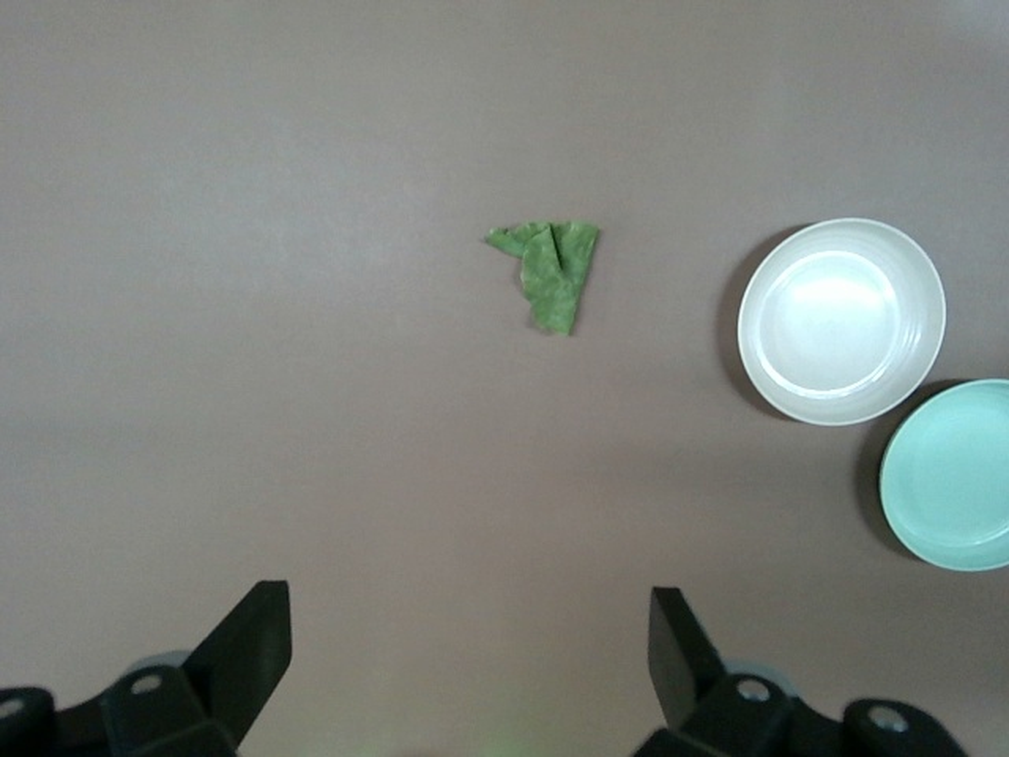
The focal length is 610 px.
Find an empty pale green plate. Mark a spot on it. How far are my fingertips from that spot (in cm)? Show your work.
Where the fingertips would meet: pixel (471, 616), depth ≈ 16.4 cm
Empty pale green plate: pixel (949, 473), depth ≈ 61.9 cm
Forward = object depth - fingertip depth = 61.9 - 16.4 = 45.5 cm
Right of the fingertips ≈ 46.1 cm
Down from the fingertips ≈ 2.8 cm
Straight-line distance = √(forward² + right² + down²) = √(45.5² + 46.1² + 2.8²) = 64.8 cm
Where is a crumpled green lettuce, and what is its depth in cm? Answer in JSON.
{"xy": [551, 270], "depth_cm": 59.3}
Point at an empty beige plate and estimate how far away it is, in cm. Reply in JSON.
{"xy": [841, 320], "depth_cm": 59.7}
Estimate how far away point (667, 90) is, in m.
0.57
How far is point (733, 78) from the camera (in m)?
0.57
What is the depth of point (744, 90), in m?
0.57
